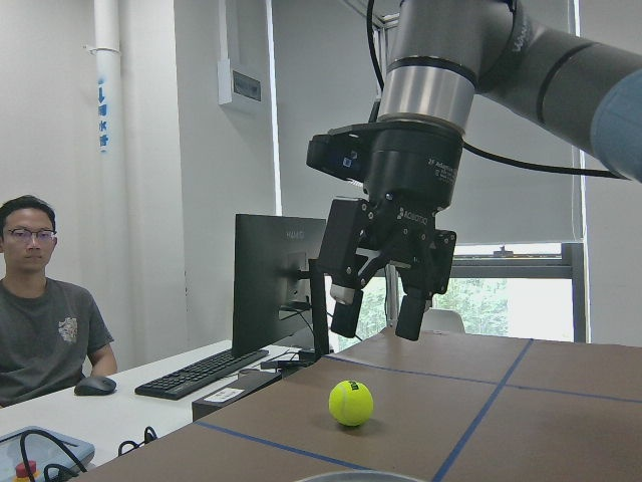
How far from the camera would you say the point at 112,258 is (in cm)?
248.5

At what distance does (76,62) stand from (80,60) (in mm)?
32

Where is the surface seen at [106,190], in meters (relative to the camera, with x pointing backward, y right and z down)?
(-2.480, -1.141, -0.281)

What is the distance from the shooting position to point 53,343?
1600mm

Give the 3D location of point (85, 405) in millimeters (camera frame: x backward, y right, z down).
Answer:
(-1126, -570, 393)

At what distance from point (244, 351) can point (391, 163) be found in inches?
30.71

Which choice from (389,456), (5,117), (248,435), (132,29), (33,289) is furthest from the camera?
(132,29)

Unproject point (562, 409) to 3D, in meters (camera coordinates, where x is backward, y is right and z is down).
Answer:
(-0.753, 0.391, 0.269)

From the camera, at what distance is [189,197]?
2.375 metres

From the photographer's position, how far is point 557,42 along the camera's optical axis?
36.8 cm

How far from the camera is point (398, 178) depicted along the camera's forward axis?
35.7 cm

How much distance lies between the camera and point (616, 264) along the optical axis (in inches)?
85.18

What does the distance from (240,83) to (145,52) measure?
0.514m

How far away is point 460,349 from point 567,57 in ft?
2.893

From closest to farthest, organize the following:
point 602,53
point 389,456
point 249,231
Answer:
point 602,53, point 389,456, point 249,231

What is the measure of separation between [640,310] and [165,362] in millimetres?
2059

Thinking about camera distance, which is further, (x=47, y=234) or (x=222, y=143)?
(x=222, y=143)

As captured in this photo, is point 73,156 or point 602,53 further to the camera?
point 73,156

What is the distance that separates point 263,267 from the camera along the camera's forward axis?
43.16 inches

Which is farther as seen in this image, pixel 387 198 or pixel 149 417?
pixel 149 417

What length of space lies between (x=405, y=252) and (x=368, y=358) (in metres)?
0.746

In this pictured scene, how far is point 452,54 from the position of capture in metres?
0.354

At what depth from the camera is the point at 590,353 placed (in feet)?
3.444
